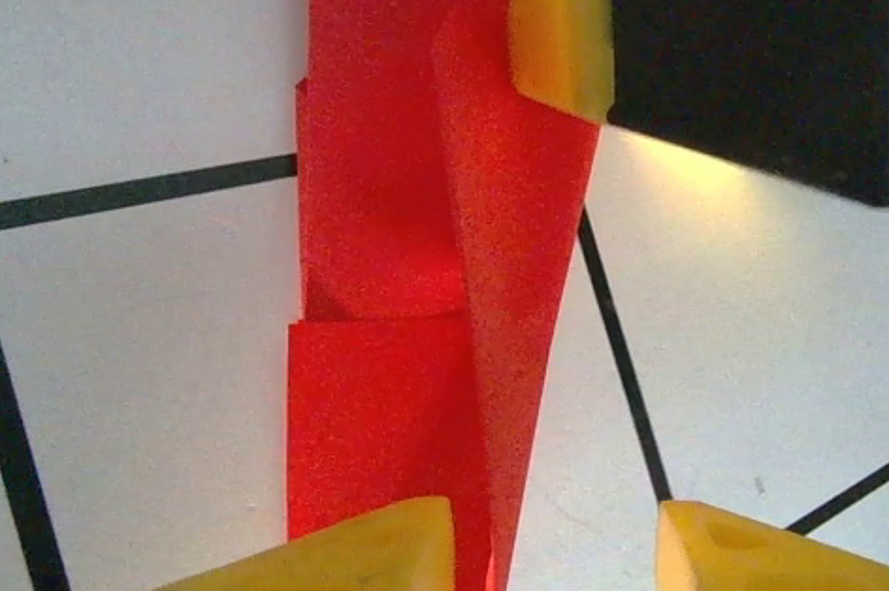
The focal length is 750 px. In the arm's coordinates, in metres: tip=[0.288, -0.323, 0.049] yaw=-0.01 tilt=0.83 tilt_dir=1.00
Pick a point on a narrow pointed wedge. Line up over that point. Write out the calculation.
Narrow pointed wedge: at (415, 279)
Where the gripper would land: (435, 507)
Gap right in the picture ≈ -0.007 m
Gap up in the picture ≈ 0.038 m
Picture right, in the arm's axes = (cos(yaw), sin(yaw)) = (cos(-0.01), sin(-0.01)) = (1.000, -0.010)
Picture up, in the arm's axes = (-sin(yaw), cos(yaw)) = (0.010, 1.000)
Move = gap right · picture right + gap up · picture up = -0.007 · (1.000, -0.010) + 0.038 · (0.010, 1.000) = (-0.007, 0.038) m
New position = tip + move = (0.288, -0.323) + (-0.007, 0.038) = (0.281, -0.285) m
Length of the move = √((-0.007)² + 0.038²) = 0.039 m
Already lined up (within 0.02 m)? 0.039 ≥ 0.02, so no
